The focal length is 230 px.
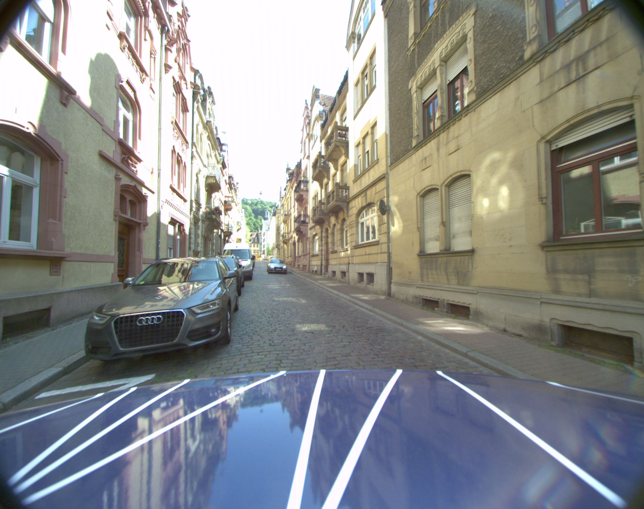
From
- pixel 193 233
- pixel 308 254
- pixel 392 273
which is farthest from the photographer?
pixel 308 254

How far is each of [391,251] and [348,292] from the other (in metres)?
2.73

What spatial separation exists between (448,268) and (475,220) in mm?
1350

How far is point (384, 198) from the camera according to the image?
8940mm

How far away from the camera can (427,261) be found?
21.8ft

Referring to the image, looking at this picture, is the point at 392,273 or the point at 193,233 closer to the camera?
the point at 392,273

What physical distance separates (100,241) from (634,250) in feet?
35.4

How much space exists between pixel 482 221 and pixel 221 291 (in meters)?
5.78

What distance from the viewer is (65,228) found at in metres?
5.12

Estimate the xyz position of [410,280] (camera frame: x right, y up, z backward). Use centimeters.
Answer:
(286, -78, -743)

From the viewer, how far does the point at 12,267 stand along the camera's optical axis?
3980 millimetres

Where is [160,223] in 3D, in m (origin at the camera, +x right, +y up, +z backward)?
(-7.25, 1.50, -10.08)

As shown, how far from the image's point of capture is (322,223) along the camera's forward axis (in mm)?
17561

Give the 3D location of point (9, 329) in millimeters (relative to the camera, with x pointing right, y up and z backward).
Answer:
(-5416, -1256, -3902)

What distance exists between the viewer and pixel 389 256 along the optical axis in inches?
343

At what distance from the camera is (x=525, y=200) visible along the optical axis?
13.8ft

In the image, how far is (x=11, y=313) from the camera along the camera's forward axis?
3.88 m

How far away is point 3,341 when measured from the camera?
12.8 ft

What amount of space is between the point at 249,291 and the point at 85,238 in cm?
623

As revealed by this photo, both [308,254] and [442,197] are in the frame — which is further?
[308,254]

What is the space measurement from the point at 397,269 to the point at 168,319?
695 centimetres

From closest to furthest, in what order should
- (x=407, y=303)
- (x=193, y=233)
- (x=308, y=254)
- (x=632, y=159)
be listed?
(x=632, y=159) < (x=407, y=303) < (x=193, y=233) < (x=308, y=254)

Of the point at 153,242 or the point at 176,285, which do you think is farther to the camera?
the point at 153,242
